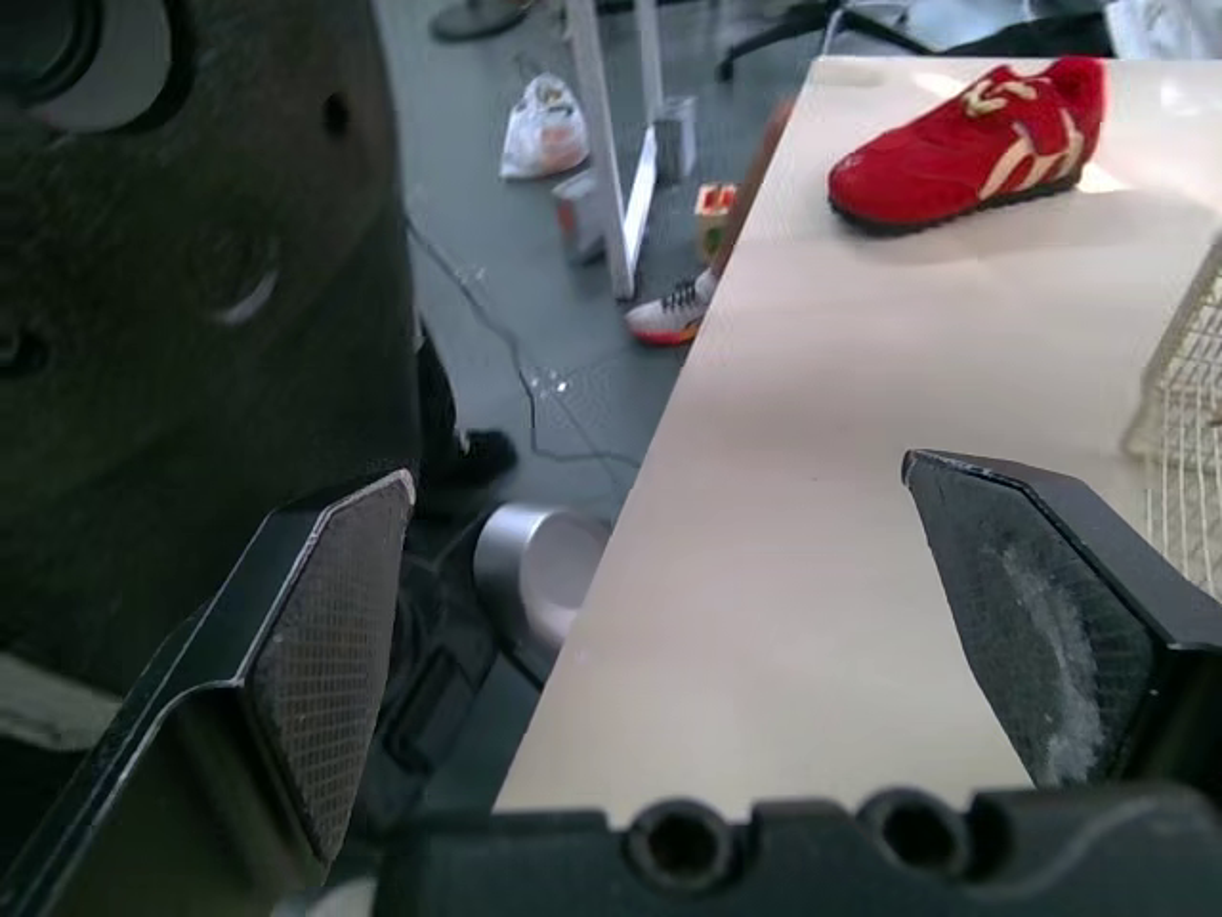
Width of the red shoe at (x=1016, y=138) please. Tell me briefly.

0.069 m or so.

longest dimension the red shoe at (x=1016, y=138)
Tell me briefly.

close to 0.153 m

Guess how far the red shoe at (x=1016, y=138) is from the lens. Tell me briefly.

Estimated at 0.410 m.

